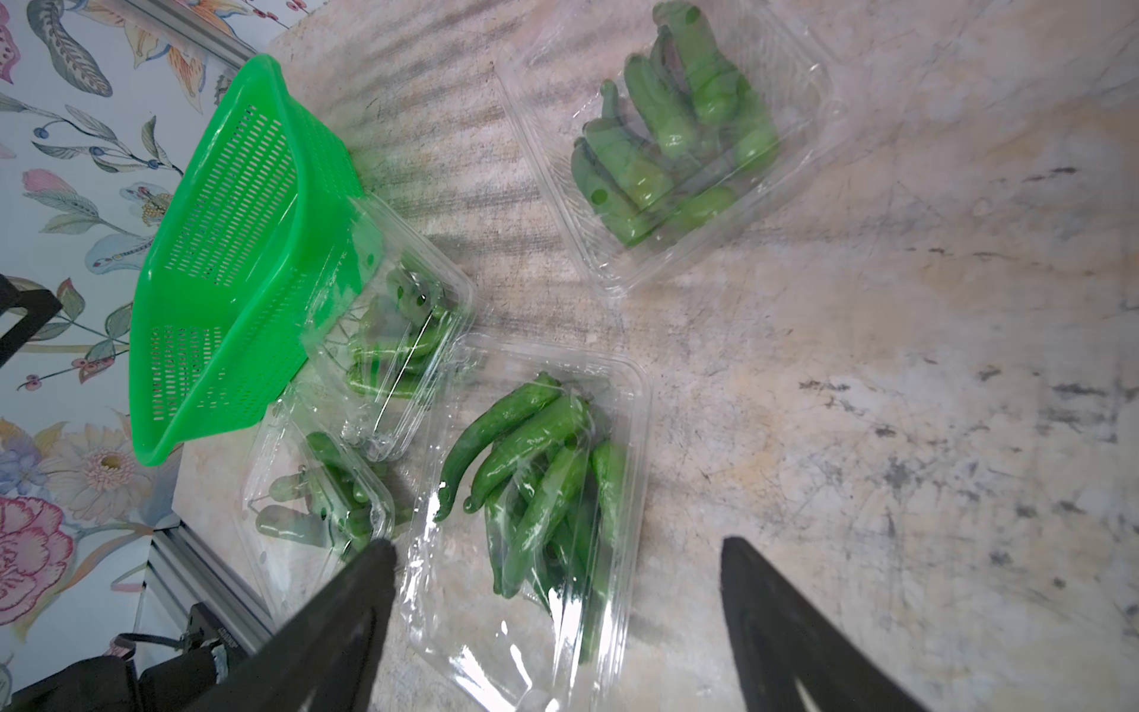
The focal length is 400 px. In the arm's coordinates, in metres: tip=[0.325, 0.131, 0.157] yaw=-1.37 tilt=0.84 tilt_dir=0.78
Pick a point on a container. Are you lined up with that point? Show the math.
Container: at (528, 656)
Where the gripper would land if lowered straight down: (698, 491)
Error right in the image: about -0.114 m
Error up in the image: about -0.105 m
Image right, in the arm's axes = (cos(yaw), sin(yaw)) = (cos(-1.37), sin(-1.37)) = (0.199, -0.980)
Image up, in the arm's axes = (-sin(yaw), cos(yaw)) = (0.980, 0.199)
Move = error right * image right + error up * image up = -0.114 * (0.199, -0.980) + (-0.105) * (0.980, 0.199) = (-0.126, 0.091) m
Target = tip + move = (0.325, 0.131) + (-0.126, 0.091) = (0.199, 0.222) m
Distance to move = sqrt((-0.126)^2 + 0.091^2) = 0.155 m
Lined up (within 0.02 m)? 0.155 >= 0.02, so no
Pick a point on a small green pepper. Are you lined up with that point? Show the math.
Small green pepper: at (535, 394)
Where the gripper would land if lowered straight down: (698, 491)
Error right in the image: about -0.084 m
Error up in the image: about 0.050 m
Image right, in the arm's axes = (cos(yaw), sin(yaw)) = (cos(-1.37), sin(-1.37)) = (0.199, -0.980)
Image up, in the arm's axes = (-sin(yaw), cos(yaw)) = (0.980, 0.199)
Move = error right * image right + error up * image up = -0.084 * (0.199, -0.980) + 0.050 * (0.980, 0.199) = (0.032, 0.092) m
Target = tip + move = (0.325, 0.131) + (0.032, 0.092) = (0.357, 0.223) m
Distance to move = sqrt(0.032^2 + 0.092^2) = 0.097 m
Lined up (within 0.02 m)? 0.097 >= 0.02, so no
